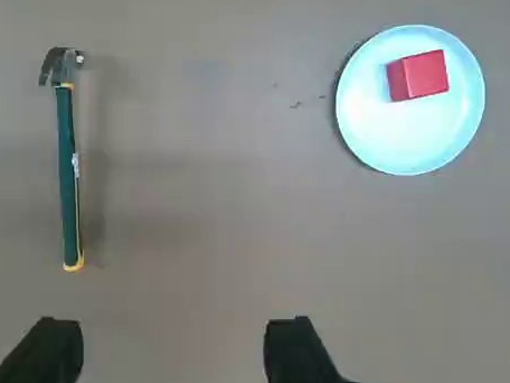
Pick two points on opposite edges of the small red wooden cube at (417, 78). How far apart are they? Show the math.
Physical size ≈ 4.9 cm
Edges: (413, 55), (421, 97)
Apparent size = √((421 - 413)² + (97 - 55)²) = 43 px
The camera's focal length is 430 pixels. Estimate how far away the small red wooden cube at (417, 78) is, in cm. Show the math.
Depth = focal length · physical size / apparent size = 430 · 4.9 / 43 = 49.0 cm
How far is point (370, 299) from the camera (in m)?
0.591
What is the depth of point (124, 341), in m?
0.607
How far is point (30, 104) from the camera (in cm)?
56.2
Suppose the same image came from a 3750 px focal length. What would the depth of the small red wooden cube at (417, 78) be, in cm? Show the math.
Depth = focal length · physical size / apparent size = 3750 · 4.9 / 43 = 427.3 cm
